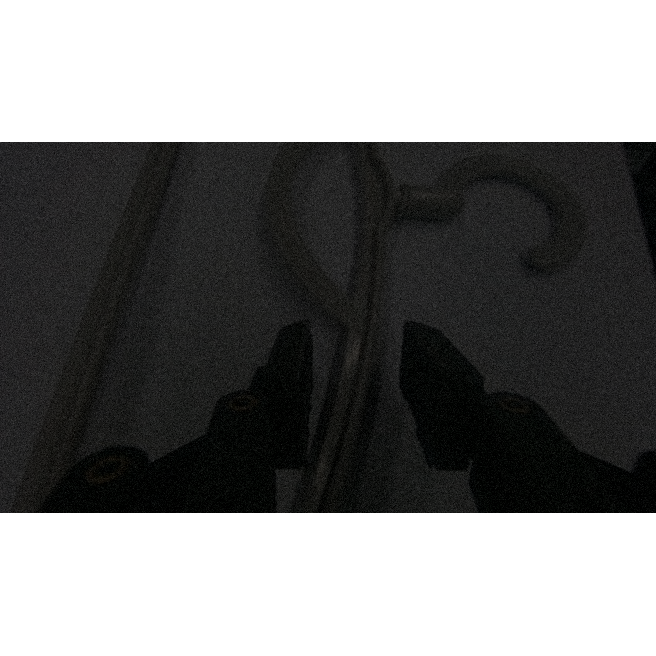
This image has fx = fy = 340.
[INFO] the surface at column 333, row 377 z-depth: 12 centimeters.
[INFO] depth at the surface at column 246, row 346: 13 centimeters.
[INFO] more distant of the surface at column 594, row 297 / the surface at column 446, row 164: The surface at column 446, row 164.
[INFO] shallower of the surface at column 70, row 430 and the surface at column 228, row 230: The surface at column 70, row 430.
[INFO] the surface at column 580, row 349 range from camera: 13 centimeters.
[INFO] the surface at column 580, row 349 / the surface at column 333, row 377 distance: 10 centimeters.
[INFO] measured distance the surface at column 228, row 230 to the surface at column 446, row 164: 11 centimeters.
